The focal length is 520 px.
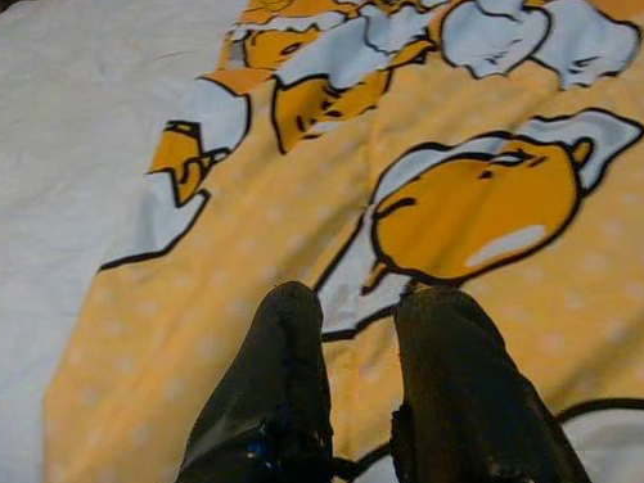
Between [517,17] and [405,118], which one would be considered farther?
[517,17]

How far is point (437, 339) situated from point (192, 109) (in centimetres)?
46.3

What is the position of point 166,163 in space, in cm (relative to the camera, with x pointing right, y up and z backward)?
(-13.5, 6.6, -45.1)

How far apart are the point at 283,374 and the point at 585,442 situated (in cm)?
21.5

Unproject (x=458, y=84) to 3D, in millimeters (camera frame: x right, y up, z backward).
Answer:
(116, 135, -456)

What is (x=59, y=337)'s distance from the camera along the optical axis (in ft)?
1.23

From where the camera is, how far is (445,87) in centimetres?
45.3

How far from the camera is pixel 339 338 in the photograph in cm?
29.5

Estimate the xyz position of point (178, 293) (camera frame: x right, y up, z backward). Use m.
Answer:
(-0.095, -0.034, -0.341)

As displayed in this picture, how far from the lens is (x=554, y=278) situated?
0.28 meters

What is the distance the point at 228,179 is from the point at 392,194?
14.3 centimetres

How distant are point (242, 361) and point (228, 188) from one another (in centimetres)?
35.3

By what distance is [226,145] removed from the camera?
46.3cm

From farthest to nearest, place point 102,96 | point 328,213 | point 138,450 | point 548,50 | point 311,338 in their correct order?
point 102,96 > point 548,50 > point 328,213 > point 138,450 > point 311,338

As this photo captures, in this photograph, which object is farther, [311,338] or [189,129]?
[189,129]

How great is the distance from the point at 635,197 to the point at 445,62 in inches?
9.22

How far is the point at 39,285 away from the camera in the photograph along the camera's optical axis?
0.42 m

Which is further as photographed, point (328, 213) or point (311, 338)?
point (328, 213)

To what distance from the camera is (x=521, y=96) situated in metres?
0.42

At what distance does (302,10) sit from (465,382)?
72.3cm

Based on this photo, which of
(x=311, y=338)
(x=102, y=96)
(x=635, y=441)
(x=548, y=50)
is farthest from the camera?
(x=102, y=96)

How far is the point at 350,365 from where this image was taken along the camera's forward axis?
28.3 centimetres

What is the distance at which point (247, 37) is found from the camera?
2.155ft
